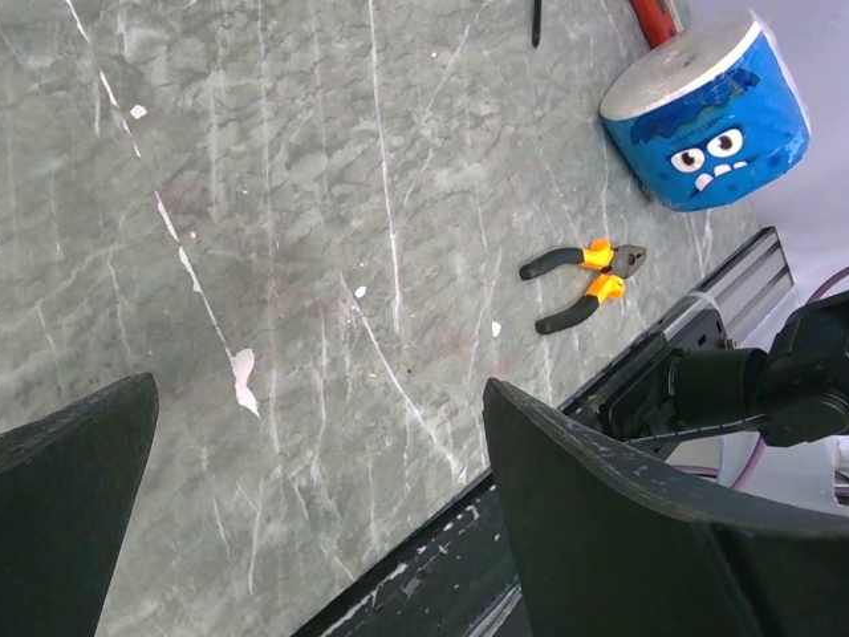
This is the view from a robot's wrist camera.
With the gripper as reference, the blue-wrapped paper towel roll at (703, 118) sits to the right.
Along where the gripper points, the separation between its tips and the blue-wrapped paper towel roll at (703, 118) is 282mm.
